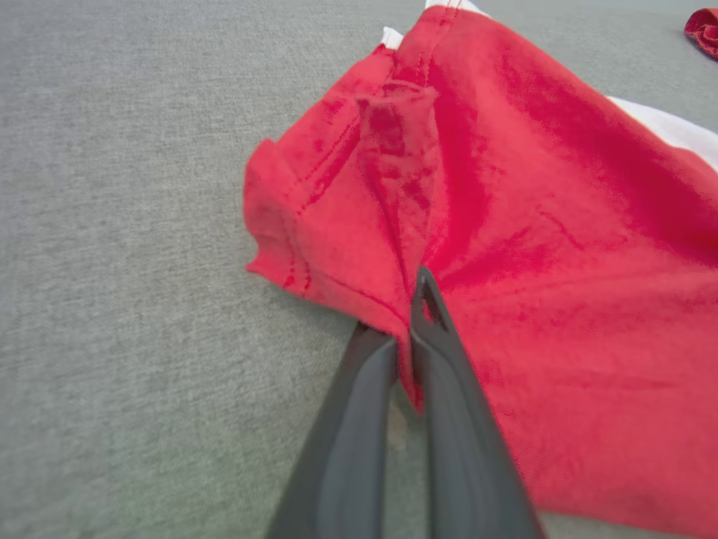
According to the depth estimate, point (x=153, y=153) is 13 centimeters from the camera.
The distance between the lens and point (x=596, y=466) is 9 centimeters.
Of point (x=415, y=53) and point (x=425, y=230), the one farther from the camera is point (x=415, y=53).
